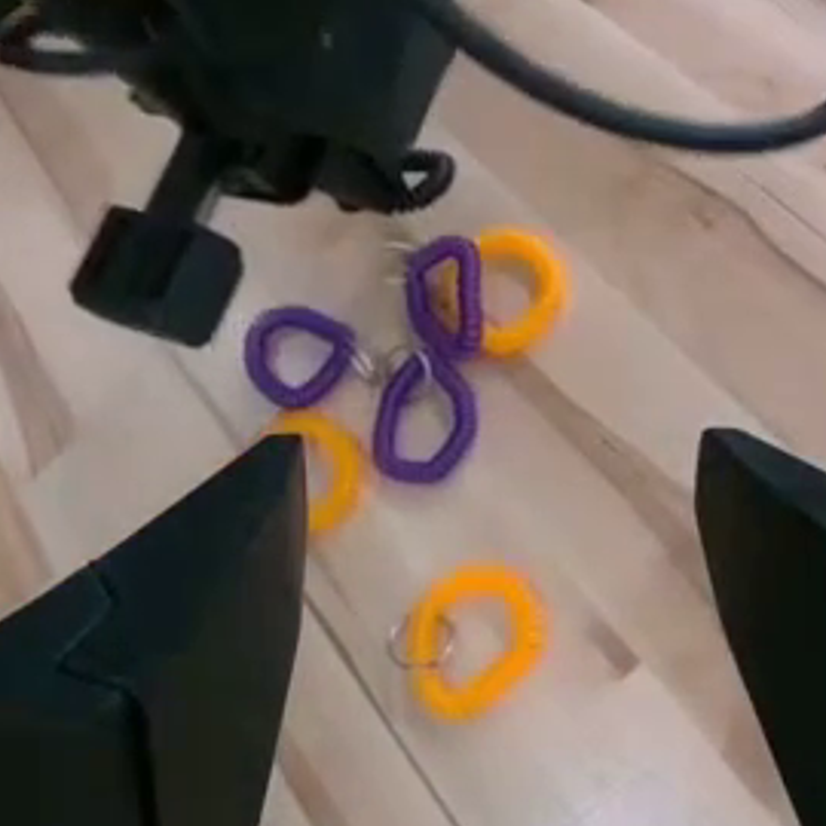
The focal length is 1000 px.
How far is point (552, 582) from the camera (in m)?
0.366
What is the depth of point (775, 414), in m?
0.360
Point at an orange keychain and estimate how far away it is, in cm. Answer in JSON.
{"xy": [481, 582], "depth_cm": 37.3}
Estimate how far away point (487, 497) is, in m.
0.387
